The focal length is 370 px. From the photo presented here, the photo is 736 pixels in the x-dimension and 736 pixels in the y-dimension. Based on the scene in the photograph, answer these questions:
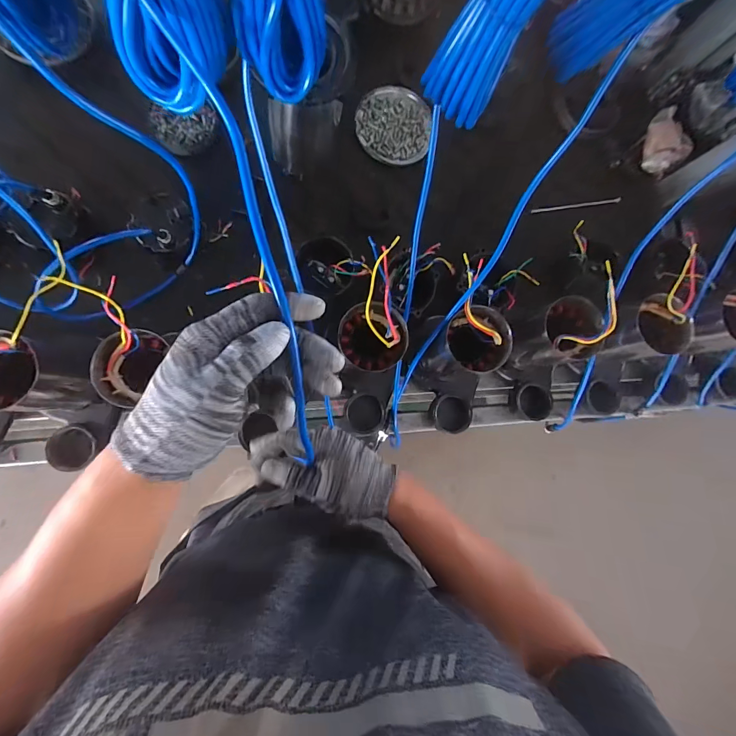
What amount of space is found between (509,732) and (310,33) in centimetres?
47.4

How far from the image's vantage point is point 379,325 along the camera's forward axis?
0.51 m

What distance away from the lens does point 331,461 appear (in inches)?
14.01

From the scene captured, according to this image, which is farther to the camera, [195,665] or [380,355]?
[380,355]

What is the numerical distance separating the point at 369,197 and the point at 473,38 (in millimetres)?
383

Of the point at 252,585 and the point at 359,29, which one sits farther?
the point at 359,29

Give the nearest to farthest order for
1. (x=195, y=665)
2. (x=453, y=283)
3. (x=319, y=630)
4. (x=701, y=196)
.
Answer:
1. (x=195, y=665)
2. (x=319, y=630)
3. (x=453, y=283)
4. (x=701, y=196)

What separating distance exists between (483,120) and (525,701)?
2.828 ft

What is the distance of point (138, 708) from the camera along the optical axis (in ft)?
0.60

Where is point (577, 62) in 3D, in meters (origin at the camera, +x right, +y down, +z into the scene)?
(0.190, -0.278, 0.337)

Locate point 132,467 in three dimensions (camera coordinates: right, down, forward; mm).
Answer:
(-147, 62, 231)

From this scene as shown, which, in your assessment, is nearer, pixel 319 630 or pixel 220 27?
pixel 319 630

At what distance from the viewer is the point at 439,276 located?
2.043ft

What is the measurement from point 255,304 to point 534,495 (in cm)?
183.2

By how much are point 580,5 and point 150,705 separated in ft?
1.87

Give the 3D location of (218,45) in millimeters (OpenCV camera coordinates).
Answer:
(-114, -247, 284)

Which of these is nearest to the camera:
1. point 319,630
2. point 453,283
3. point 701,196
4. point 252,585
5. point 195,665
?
point 195,665

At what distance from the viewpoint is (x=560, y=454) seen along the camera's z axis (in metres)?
1.59

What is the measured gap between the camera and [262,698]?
0.632 feet

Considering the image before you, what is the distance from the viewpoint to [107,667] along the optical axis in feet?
0.69

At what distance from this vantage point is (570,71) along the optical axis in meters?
0.35

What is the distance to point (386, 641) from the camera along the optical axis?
0.783 feet

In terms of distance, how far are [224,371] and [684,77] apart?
101.0cm
